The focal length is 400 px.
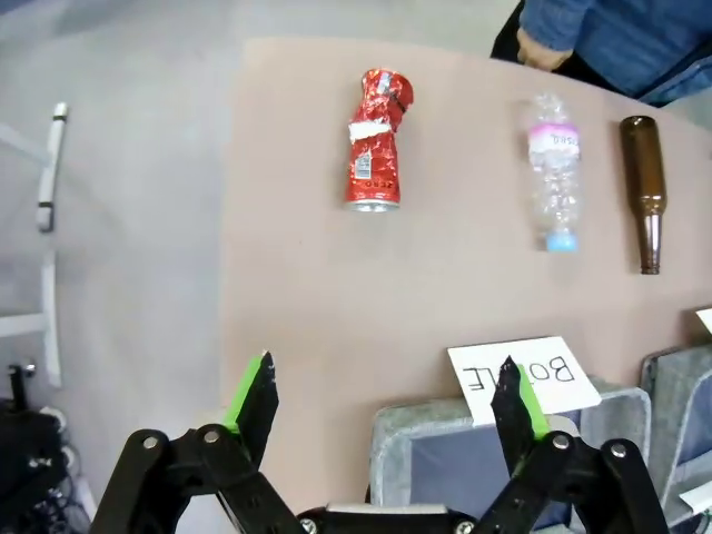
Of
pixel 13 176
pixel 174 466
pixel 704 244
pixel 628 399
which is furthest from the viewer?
pixel 13 176

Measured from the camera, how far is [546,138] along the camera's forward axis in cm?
36.0

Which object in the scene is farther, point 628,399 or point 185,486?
point 628,399

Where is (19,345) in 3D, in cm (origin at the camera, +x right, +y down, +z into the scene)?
(-127.6, 27.5, 112.9)

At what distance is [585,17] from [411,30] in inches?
39.87

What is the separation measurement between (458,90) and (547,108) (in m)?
0.10

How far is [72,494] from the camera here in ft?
3.48

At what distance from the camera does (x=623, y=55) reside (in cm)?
42.9

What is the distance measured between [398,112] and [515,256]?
0.19 metres

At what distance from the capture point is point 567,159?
360 millimetres

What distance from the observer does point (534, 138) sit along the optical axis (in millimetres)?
370

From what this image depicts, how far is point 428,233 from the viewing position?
15.59 inches

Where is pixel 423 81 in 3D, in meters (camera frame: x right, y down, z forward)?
(0.072, -0.205, 0.397)

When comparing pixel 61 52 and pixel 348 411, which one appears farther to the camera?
pixel 61 52

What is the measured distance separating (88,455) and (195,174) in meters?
1.10

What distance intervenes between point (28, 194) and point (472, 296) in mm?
1598

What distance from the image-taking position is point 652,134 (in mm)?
372

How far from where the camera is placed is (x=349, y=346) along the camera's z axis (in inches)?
15.33

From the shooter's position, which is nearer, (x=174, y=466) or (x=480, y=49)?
(x=174, y=466)

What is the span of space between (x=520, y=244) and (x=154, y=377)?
47.18 inches

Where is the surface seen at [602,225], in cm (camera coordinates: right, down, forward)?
(29.0, -5.6, 41.2)

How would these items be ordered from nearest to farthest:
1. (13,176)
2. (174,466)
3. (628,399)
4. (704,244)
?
(174,466), (628,399), (704,244), (13,176)

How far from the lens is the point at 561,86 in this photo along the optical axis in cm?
41.0
